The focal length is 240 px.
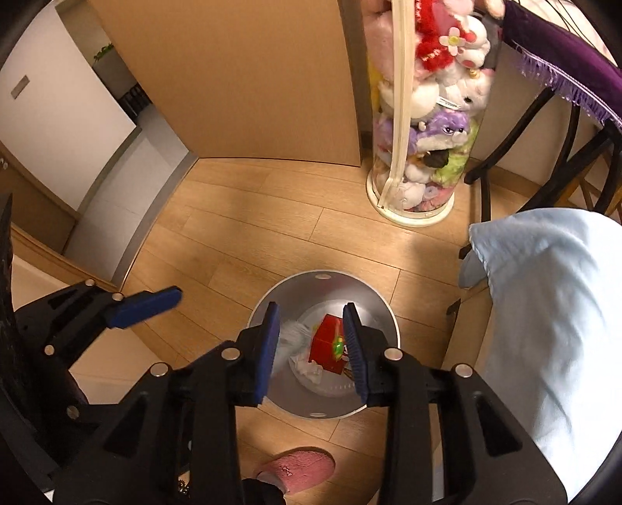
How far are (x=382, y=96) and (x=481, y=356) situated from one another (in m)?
0.465

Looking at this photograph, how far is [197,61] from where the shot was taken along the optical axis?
0.489 metres

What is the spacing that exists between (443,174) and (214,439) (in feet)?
1.970

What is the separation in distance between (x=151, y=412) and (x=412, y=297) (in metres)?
0.613

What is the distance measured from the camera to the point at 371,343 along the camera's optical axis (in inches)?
3.43

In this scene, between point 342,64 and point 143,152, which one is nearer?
point 342,64

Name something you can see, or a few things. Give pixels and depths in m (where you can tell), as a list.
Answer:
- light blue cloth (544,311)
- round silver trash bin (373,295): 0.330 m
- pink slipper (299,465)
- red box (326,338): 0.532 m

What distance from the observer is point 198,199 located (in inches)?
35.23

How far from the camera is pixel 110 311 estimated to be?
0.103 m

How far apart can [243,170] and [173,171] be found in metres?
0.468

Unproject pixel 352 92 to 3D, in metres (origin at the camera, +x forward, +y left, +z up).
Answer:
(0.501, -0.104, 0.400)

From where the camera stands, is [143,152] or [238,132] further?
[143,152]

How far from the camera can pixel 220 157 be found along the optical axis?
98.1 centimetres

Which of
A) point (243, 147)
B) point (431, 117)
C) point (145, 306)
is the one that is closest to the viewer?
point (145, 306)

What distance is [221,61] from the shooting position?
0.487m

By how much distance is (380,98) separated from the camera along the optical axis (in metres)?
0.390

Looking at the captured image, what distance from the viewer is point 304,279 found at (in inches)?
14.67

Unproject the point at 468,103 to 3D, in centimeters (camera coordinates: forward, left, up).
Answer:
(31.1, -29.5, 27.5)
